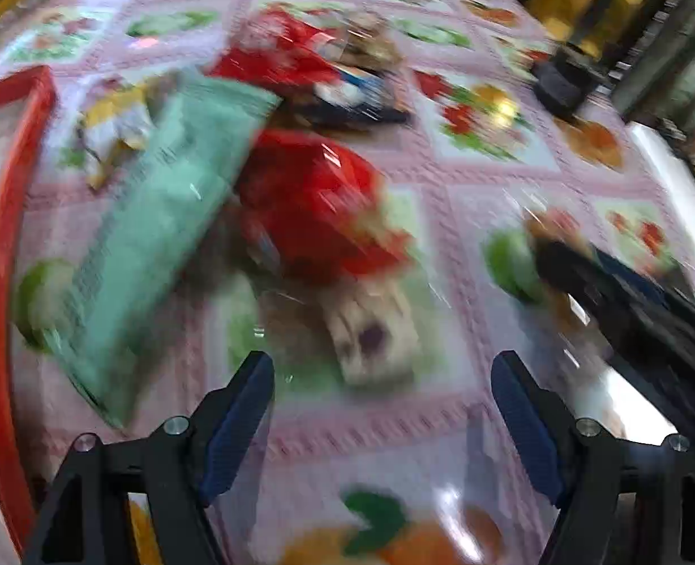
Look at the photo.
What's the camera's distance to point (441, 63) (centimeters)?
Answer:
23.2 centimeters.
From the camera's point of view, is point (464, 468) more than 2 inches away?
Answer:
Yes.
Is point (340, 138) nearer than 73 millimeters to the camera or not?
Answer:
No.
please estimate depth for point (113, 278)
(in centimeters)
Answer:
9.6 centimeters.
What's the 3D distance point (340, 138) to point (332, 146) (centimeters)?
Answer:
7.7 centimeters.
